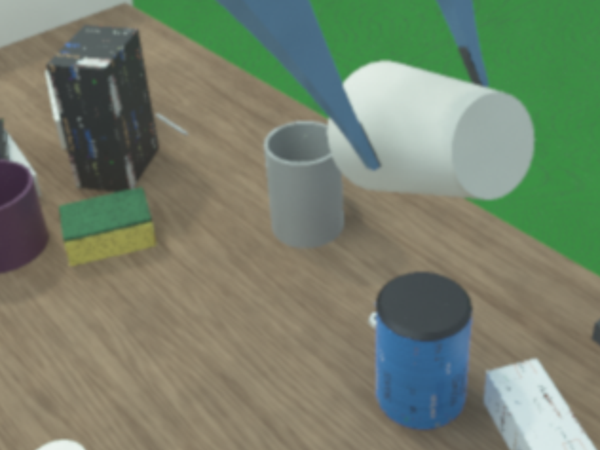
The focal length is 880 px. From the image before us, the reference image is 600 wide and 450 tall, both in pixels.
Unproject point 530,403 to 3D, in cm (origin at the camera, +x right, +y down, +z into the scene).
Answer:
(17.8, 13.7, 69.1)

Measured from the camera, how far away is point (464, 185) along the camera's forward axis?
1.299 ft

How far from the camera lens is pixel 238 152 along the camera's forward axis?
1.042 metres

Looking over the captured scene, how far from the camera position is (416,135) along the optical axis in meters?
0.406

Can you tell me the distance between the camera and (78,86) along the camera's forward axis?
0.910 meters

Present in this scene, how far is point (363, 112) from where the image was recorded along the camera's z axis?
1.436 feet

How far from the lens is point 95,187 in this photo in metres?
0.996

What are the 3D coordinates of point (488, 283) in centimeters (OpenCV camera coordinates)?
(18.1, 5.6, 84.9)

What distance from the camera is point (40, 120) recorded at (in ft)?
3.679

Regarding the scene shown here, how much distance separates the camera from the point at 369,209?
37.24 inches

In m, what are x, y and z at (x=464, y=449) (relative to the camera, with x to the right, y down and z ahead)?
(0.129, 0.175, 0.709)

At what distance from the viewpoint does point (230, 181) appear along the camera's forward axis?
3.278 ft
